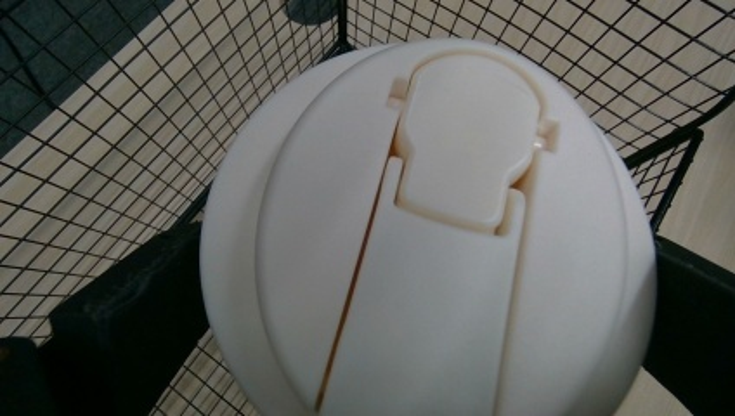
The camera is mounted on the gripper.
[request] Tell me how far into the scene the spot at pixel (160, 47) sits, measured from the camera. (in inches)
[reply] 11.0 in
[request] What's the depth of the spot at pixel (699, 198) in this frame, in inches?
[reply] 10.6 in
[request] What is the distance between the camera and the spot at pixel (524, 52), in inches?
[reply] 11.8 in
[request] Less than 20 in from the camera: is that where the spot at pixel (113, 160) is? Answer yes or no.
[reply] yes
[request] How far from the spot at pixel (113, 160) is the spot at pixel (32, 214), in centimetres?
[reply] 5.9 cm
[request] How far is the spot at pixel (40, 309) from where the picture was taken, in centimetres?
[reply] 22.9 cm
